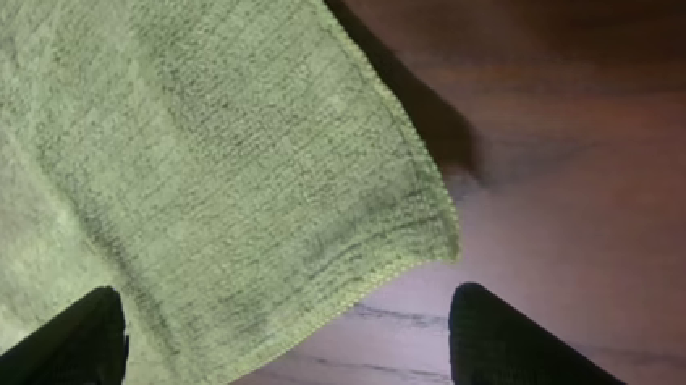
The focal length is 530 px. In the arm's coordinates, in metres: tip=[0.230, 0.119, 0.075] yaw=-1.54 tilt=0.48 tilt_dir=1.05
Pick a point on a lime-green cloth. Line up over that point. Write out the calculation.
Lime-green cloth: pixel (81, 83)
Going straight down, the gripper lands at: (380, 209)
Gap right in the picture: about -0.133 m
Gap up in the picture: about 0.033 m
Picture right, in the arm's axes = (cos(yaw), sin(yaw)) = (cos(-1.54), sin(-1.54)) = (0.031, -1.000)
Picture up, in the arm's axes = (-sin(yaw), cos(yaw)) = (1.000, 0.031)
Move = gap right * picture right + gap up * picture up = -0.133 * (0.031, -1.000) + 0.033 * (1.000, 0.031) = (0.029, 0.134) m
Goal = tip + move = (0.230, 0.119) + (0.029, 0.134) = (0.259, 0.253) m
Length of the move = sqrt(0.029^2 + 0.134^2) = 0.137 m
Lined up before moving (within 0.02 m)? 0.137 >= 0.02, so no
